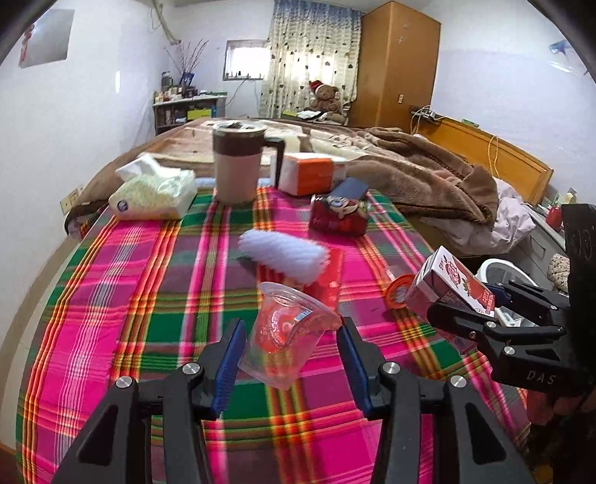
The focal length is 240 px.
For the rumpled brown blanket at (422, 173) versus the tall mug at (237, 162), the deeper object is the rumpled brown blanket.
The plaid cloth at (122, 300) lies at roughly 0.20 m from the camera.
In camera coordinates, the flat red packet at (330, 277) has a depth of 0.25 m.
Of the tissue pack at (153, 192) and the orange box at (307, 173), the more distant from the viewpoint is the orange box.
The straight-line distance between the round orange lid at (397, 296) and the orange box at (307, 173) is 0.26 m.
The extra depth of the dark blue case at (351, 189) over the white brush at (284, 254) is 0.20 m.
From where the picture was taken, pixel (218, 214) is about 0.36 m away.
